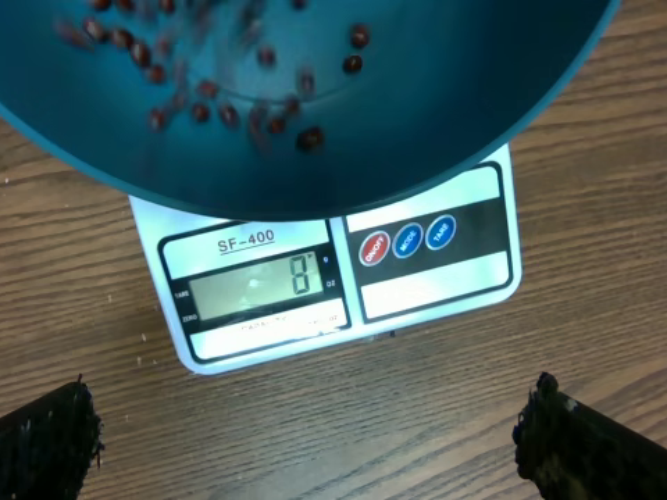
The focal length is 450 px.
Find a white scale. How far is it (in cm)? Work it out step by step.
Pixel: (278, 289)
Edges: (156, 288), (517, 238)
Size in the image = √((517 − 156)² + (288 − 238)²) = 364 px
Real size ≈ 15.2 cm
Depth = focal length × real size ÷ size in the image = 450 × 15.2 ÷ 364 = 18.8 cm
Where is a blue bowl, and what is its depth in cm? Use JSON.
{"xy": [473, 61], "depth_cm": 14.3}
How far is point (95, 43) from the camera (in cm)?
14.7
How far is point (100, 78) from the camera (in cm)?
14.0
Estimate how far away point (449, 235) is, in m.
0.190
